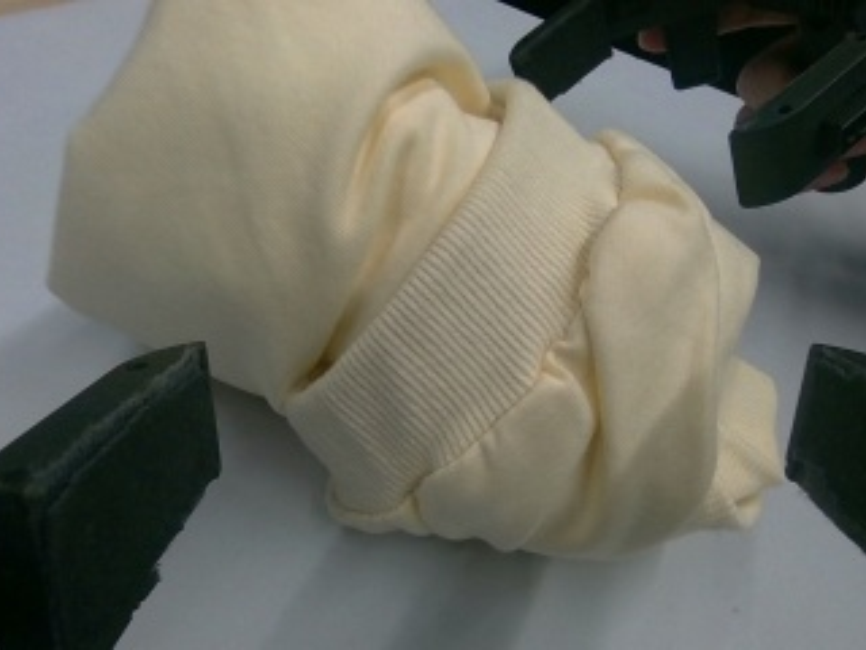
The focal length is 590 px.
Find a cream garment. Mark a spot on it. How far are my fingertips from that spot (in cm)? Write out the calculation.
Where the fingertips would meet: pixel (499, 364), depth ≈ 11.4 cm
Cream garment: pixel (450, 274), depth ≈ 10.3 cm
Ahead = object depth − fingertip depth = 10.3 − 11.4 = -1.1 cm
Right of the fingertips ≈ -0.9 cm
Down from the fingertips ≈ -1.6 cm
Distance = √(ahead² + right² + down²) = √((-1.1)² + (-0.9)² + (-1.6)²) = 2.1 cm
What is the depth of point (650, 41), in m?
0.208
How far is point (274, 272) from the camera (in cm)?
10.4
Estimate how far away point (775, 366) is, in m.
0.225
